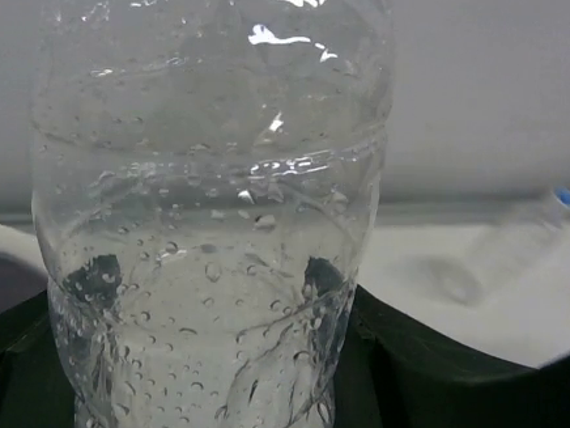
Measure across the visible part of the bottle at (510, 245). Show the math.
Real size: about 7.1 cm
Endpoints: (496, 225), (527, 269)
Size in pixels = sqrt((527 - 496)^2 + (269 - 225)^2) = 54 px
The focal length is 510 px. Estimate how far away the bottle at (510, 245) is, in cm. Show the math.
Distance from the camera = focal length * real size / size in pixels = 510 * 7.1 / 54 = 67.1 cm
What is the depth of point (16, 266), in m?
0.321
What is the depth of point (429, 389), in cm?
5.4
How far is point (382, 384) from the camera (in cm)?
6.9
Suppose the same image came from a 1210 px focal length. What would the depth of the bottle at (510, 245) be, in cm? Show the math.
Distance from the camera = focal length * real size / size in pixels = 1210 * 7.1 / 54 = 159.1 cm
